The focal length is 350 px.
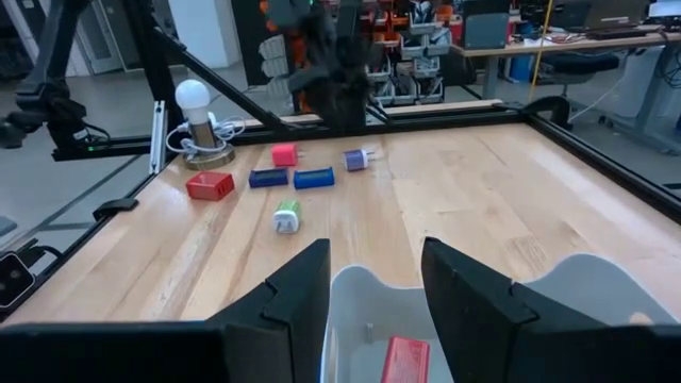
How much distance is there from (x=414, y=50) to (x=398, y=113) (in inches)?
61.38

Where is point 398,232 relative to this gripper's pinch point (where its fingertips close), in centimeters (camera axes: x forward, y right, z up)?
(30.5, 5.7, -2.7)

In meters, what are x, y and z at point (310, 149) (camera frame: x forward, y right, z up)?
(0.675, -0.063, 0.087)

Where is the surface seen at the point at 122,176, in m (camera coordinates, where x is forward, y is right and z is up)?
(2.752, -1.762, 0.146)

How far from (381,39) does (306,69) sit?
1.879m

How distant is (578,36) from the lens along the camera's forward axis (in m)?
2.222

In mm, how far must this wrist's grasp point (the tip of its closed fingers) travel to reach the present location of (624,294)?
209

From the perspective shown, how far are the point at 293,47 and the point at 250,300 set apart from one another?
2.682m

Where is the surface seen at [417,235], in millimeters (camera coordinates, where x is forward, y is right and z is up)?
(407, 89, -49)

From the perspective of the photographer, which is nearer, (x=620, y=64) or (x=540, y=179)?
(x=540, y=179)

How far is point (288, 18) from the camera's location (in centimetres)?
45.8

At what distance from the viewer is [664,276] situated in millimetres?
319

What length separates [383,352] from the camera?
27.2cm

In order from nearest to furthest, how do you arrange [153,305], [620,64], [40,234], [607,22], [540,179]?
1. [153,305]
2. [540,179]
3. [40,234]
4. [607,22]
5. [620,64]

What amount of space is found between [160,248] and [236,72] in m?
4.882

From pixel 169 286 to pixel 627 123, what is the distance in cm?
342.5

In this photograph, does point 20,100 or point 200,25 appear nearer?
point 20,100

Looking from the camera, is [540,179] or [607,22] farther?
[607,22]

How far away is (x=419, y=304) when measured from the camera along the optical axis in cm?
26.4

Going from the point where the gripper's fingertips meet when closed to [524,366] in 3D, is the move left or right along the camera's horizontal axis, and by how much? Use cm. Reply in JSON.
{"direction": "right", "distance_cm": 1.9}

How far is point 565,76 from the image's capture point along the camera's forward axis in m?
2.703

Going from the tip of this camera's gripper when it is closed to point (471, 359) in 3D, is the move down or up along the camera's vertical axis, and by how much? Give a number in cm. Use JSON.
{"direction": "down", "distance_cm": 1.7}

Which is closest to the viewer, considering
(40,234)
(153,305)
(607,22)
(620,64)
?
(153,305)

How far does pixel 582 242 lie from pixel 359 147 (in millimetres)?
400

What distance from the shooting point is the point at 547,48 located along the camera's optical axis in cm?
201.5

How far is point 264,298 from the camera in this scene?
0.067 meters

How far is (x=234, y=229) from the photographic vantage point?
451 mm
